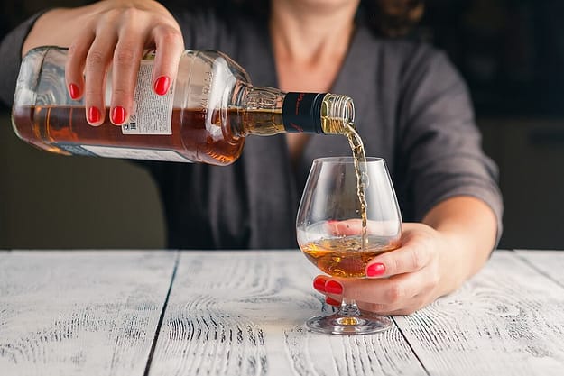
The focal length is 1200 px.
1. Okay, and how long is the glass bottle at pixel <169, 116>? I need it in centimetres. Round it. Tell me briefly.
Around 27 centimetres long.
2. Edge to edge, how wide is the glass bottle at pixel <169, 116>? I need it in centimetres. Round it. Tell me briefly.
Around 9 centimetres, I'd say.
3. Q: distance between the glass bottle at pixel <169, 116> and the bottle label at pixel <123, 152>? I need it in centimetres. Round it. Tell me briefly.
Roughly 7 centimetres in a straight line.
4. Estimate the camera's range to the glass bottle at pixel <169, 116>. I need it in centimetres. Round it. Tell me briefly.
Around 93 centimetres.
5. How far into the scene is the glass foot, counting from the camera? I need it in centimetres. Round it. Tell me briefly.
It's roughly 93 centimetres from the lens.
6. What's the end-to-end length of the glass foot? I need it in centimetres. Round it. Tell me briefly.
I make the glass foot about 7 centimetres.
